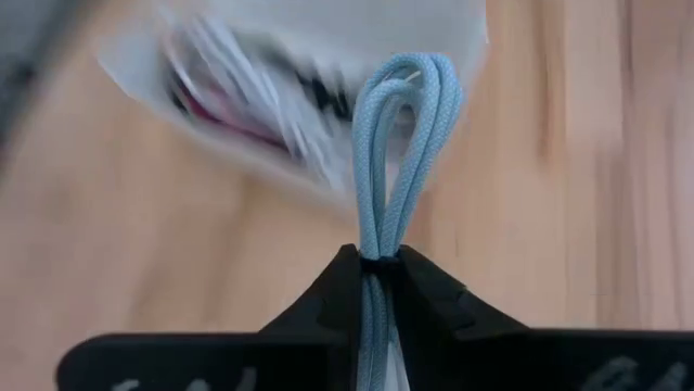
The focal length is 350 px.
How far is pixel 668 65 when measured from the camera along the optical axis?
28.0 cm

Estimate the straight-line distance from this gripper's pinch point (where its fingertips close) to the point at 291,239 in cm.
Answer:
14.7

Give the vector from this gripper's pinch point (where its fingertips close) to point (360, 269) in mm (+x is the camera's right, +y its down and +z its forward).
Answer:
(-7, -1, -23)

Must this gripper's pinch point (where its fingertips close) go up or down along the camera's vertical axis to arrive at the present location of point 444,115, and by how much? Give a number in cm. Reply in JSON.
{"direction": "up", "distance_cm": 4.1}

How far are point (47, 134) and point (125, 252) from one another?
131mm

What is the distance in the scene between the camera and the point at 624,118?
26.7cm

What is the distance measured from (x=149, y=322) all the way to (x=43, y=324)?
73 mm

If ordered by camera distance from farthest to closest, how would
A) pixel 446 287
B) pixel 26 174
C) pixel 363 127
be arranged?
pixel 26 174 > pixel 363 127 > pixel 446 287

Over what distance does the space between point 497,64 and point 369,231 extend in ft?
0.834

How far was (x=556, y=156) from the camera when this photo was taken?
259 mm

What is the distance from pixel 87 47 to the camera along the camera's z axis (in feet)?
1.029

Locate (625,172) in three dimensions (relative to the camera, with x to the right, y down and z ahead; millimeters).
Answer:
(204, -18, 253)

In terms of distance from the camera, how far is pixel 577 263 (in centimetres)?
23.3

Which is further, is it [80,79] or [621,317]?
[80,79]

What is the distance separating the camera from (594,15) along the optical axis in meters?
0.301

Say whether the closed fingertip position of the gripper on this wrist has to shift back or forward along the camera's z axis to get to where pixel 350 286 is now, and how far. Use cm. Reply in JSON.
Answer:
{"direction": "back", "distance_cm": 3.3}

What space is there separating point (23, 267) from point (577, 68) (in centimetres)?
45.0

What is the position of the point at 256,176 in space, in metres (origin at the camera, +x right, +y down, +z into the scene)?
(-0.066, -0.015, 0.264)

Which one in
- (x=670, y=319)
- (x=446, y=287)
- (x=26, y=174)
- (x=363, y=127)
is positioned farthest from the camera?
(x=26, y=174)

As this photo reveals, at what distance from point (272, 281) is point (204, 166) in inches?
4.13

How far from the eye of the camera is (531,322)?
0.729ft

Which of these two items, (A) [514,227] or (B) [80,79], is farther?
(B) [80,79]

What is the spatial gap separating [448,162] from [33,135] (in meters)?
0.334

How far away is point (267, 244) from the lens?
24.7cm

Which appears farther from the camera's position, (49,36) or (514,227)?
(49,36)

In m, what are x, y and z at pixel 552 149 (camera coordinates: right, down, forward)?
(0.156, -0.036, 0.262)

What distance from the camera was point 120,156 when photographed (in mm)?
276
